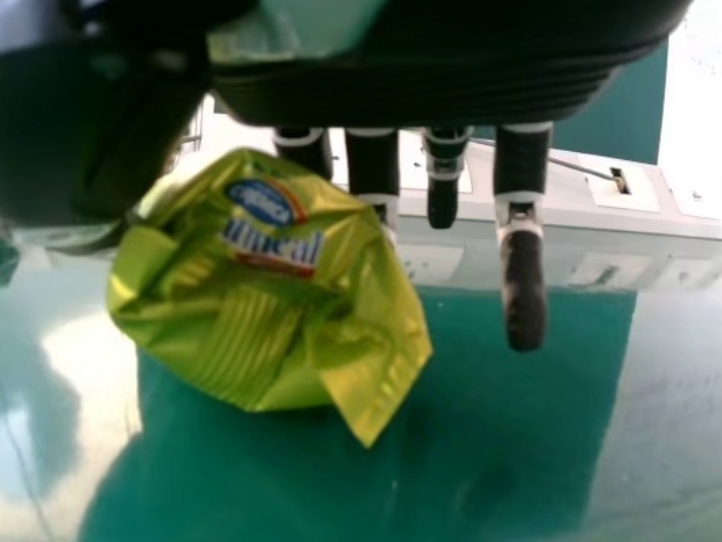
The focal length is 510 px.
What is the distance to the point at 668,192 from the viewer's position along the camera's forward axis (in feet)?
2.068

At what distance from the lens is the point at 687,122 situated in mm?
686

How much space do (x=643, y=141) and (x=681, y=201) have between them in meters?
0.111

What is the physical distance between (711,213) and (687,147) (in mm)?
133

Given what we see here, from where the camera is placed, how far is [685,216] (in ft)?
2.001

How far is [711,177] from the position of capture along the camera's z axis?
0.688 meters

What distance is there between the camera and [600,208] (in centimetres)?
58.0

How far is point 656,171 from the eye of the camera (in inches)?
25.60

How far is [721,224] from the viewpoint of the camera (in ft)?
2.050

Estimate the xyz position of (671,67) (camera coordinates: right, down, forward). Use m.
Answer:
(0.470, -0.313, 0.656)

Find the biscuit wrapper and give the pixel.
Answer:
(263, 334)

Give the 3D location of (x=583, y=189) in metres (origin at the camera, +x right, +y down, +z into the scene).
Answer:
(0.275, -0.101, 0.590)

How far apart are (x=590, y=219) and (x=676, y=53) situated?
1.151 ft

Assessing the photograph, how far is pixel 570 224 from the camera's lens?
57.5cm
